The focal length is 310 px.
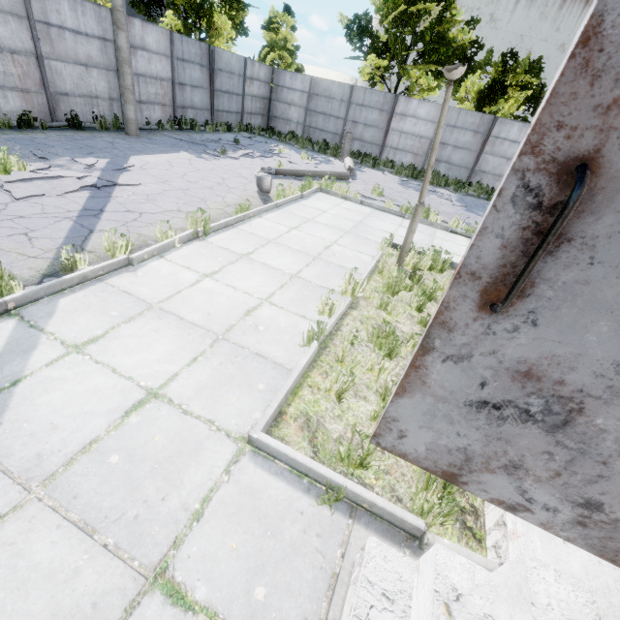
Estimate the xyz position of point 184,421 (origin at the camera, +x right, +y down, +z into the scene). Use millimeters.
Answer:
(-1092, 974, 2699)

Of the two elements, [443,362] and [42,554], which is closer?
[443,362]

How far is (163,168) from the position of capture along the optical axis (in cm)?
913

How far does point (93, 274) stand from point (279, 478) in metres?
3.55

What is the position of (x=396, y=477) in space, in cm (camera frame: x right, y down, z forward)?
(75, 144, 266)

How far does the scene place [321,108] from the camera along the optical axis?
2080cm

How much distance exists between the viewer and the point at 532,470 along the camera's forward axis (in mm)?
1204

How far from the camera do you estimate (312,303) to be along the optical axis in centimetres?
466

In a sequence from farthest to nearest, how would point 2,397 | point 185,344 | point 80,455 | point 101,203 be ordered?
point 101,203 → point 185,344 → point 2,397 → point 80,455

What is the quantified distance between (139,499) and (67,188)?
6.80 m

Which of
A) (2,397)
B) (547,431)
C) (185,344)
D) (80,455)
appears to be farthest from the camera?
(185,344)

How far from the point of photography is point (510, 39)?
59656 mm

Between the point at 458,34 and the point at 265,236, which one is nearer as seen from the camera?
the point at 265,236

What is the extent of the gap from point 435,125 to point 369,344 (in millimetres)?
19978

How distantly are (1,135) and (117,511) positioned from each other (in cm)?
1167

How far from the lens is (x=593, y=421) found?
3.36 ft

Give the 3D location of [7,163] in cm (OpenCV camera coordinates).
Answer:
(-618, -300, 633)

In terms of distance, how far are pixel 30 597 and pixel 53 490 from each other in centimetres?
58

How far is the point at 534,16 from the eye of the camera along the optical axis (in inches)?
2269

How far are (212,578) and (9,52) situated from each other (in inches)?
573

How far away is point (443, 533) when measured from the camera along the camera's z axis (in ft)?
7.76

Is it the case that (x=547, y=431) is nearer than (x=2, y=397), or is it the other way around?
(x=547, y=431)

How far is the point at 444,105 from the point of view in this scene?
15.7 feet
